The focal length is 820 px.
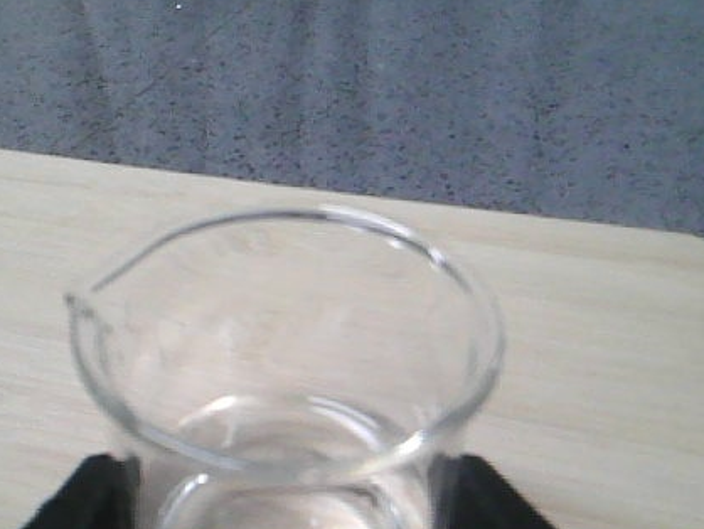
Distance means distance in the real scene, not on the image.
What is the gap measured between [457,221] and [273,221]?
0.050m

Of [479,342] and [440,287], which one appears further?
[440,287]

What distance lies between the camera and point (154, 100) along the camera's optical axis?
34.6 centimetres

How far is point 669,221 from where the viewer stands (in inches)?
10.17

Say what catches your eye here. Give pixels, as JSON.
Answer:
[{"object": "glass beaker", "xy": [287, 462]}]

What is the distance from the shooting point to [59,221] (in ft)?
0.755

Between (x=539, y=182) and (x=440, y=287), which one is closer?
(x=440, y=287)

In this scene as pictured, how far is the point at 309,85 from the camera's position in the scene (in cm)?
35.6

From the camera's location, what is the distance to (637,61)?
1.192 ft

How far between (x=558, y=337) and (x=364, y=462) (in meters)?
0.062

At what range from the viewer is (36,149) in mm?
309

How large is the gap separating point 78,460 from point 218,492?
0.035m

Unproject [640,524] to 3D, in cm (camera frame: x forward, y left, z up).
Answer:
(14.4, -4.9, -4.4)

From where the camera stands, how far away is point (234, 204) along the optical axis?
23.5cm

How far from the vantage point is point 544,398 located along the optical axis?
0.555 feet

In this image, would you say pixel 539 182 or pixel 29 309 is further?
pixel 539 182

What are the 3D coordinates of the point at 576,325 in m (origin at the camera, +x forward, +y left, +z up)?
(0.188, -0.050, -0.014)

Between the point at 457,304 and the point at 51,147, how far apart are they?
181 mm
